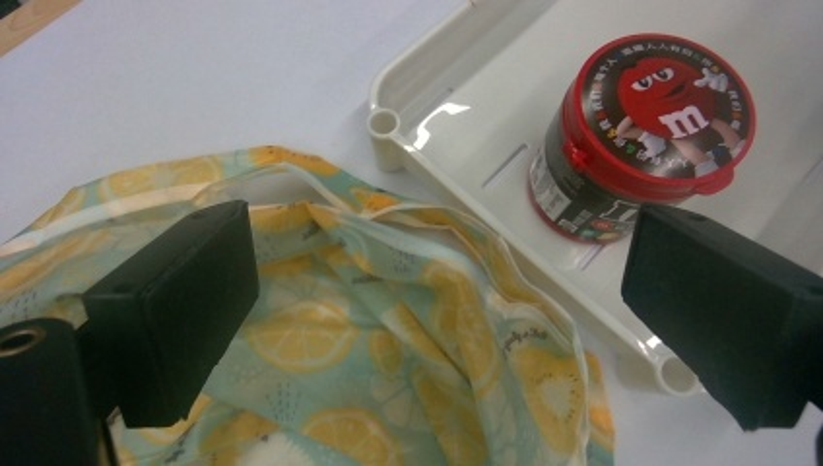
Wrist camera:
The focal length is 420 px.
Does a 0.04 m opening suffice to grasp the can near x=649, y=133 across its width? nope
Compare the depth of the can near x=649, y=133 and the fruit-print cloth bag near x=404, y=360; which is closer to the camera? can
